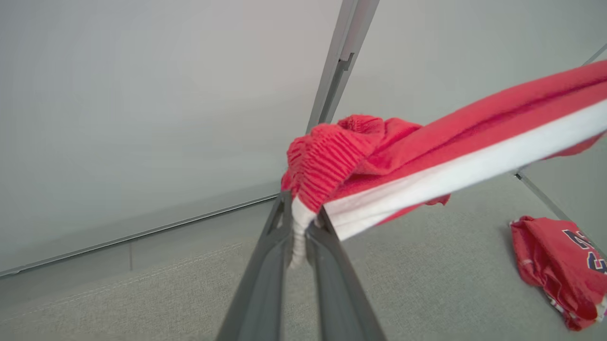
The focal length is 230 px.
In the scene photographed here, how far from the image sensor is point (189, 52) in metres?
0.292

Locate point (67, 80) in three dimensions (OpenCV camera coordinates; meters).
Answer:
(-0.272, -0.116, 0.255)

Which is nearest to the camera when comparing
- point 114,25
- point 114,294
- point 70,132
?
point 114,25

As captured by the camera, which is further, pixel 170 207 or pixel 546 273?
pixel 170 207

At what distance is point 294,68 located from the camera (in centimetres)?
36.9

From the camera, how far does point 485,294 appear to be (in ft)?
1.038

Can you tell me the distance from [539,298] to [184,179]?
25.00 inches

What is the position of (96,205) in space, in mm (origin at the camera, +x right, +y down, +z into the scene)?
(-375, 46, 412)

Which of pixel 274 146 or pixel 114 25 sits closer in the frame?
pixel 114 25

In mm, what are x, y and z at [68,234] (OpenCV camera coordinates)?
(-454, 105, 431)

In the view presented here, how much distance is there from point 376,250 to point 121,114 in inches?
16.05

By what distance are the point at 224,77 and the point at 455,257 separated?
44.0 cm

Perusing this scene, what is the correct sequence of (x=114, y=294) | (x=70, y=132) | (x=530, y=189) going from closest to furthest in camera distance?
1. (x=114, y=294)
2. (x=70, y=132)
3. (x=530, y=189)

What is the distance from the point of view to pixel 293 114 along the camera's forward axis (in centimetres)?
44.1

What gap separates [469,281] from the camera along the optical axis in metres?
0.325

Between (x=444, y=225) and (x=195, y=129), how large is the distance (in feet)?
1.465

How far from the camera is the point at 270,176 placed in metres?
0.566

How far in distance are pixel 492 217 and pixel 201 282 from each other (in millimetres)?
492

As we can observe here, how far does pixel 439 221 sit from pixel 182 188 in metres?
0.490

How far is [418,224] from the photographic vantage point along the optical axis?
1.232 feet

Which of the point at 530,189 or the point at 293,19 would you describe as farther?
the point at 530,189

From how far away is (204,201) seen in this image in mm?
542

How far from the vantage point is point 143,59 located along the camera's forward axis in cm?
27.7
